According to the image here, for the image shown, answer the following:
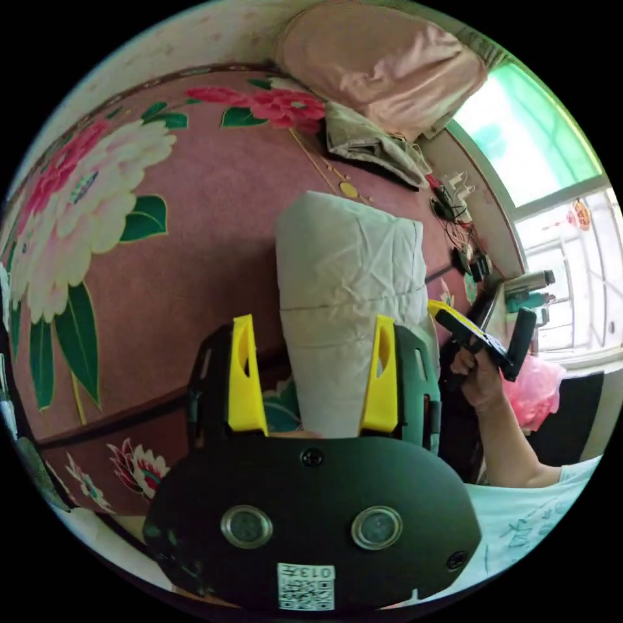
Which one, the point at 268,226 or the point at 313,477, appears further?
the point at 268,226

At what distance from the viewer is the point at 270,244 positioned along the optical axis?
306 mm

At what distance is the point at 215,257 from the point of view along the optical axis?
264mm

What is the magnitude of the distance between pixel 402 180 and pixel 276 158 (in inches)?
19.68

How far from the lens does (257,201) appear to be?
1.018ft

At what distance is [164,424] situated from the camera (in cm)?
18.9

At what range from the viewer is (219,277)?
10.37 inches

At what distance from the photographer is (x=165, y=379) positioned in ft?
0.67

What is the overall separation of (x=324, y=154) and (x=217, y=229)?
407 millimetres

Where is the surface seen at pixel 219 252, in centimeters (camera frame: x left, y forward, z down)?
(15.7, 26.8, -10.8)

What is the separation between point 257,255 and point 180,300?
0.15m

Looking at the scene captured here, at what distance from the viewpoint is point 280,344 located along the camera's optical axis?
285mm

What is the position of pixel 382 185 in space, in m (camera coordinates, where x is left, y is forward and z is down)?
(-0.223, 0.479, -0.426)

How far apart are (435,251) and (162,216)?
0.76 meters

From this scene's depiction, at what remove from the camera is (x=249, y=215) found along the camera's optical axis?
30.0 centimetres

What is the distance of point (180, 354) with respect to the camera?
8.75 inches

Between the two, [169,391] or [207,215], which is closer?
[169,391]

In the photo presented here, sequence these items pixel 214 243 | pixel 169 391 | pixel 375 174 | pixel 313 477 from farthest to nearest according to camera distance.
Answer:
1. pixel 375 174
2. pixel 214 243
3. pixel 169 391
4. pixel 313 477

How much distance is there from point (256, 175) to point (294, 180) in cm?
8.9

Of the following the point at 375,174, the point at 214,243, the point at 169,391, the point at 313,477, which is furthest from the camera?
the point at 375,174

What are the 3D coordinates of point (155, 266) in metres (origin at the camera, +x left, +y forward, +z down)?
(0.255, 0.221, -0.082)

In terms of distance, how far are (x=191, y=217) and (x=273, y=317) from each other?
0.785ft
